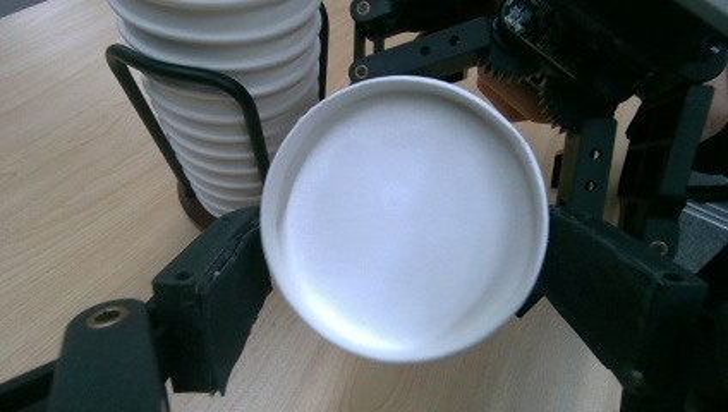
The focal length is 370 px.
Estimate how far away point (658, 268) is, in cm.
6.5
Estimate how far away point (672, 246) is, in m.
0.113
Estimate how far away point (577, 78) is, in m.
0.114
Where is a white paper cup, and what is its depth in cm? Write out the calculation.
Location: (406, 210)
Edge pixels: (261, 219), (546, 219)
Size in the image = 546 - 261 = 285 px
Actual size ≈ 5.9 cm
Depth = focal length × actual size / size in the image = 370 × 5.9 / 285 = 7.7 cm
